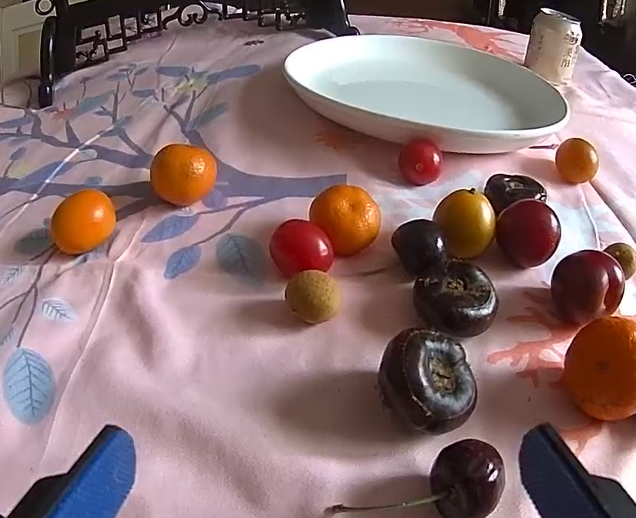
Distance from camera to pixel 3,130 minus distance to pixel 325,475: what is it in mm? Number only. 243
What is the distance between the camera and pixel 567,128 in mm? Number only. 409
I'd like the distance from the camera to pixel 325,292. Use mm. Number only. 214
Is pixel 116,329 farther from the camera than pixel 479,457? Yes
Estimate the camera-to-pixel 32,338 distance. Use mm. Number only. 205
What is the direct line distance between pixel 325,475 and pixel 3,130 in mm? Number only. 468
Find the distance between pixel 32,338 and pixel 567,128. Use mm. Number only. 468
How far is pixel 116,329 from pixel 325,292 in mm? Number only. 103
